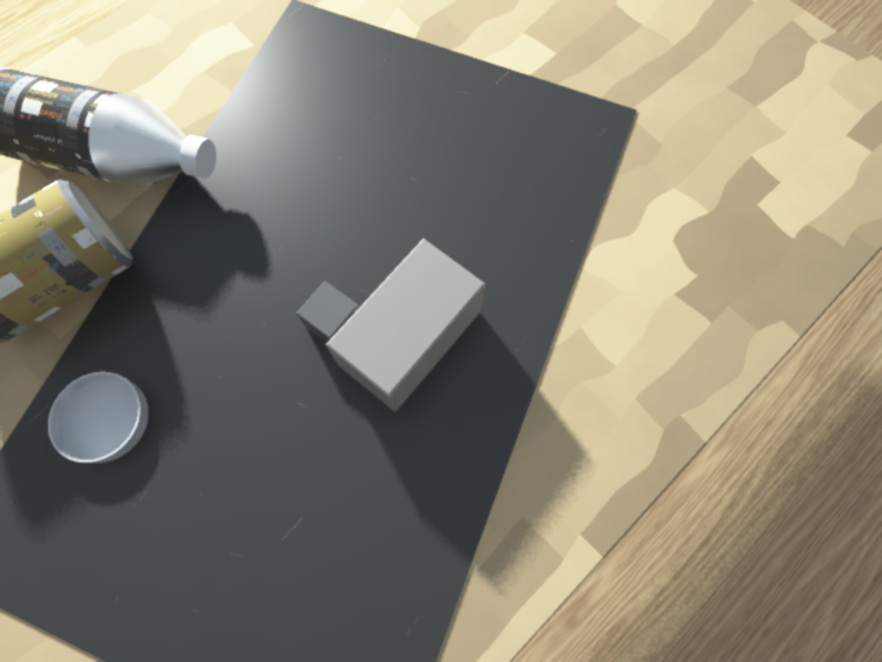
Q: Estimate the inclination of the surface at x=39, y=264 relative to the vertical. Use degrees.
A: 45°.
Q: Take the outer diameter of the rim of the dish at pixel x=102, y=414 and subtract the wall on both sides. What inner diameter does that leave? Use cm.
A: 6cm.
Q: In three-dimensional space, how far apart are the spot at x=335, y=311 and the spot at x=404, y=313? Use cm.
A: 6cm.
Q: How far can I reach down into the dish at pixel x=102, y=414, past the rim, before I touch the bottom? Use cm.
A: 1cm.
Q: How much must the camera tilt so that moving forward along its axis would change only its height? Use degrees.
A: 19°.
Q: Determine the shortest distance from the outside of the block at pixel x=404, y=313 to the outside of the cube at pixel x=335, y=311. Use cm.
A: 1cm.
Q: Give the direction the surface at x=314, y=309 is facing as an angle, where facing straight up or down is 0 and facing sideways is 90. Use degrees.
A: 0°.
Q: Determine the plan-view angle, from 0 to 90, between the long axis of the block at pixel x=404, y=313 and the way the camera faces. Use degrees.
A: 40°.
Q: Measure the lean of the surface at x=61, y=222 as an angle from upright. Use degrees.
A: 68°.
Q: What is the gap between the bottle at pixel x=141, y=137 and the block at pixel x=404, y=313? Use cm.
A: 18cm.
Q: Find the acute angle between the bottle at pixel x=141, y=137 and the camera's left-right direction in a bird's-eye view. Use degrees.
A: 15°.
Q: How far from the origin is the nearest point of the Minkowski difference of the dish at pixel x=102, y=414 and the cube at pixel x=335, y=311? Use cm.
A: 13cm.
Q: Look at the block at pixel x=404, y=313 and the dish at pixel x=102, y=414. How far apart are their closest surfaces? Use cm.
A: 14cm.
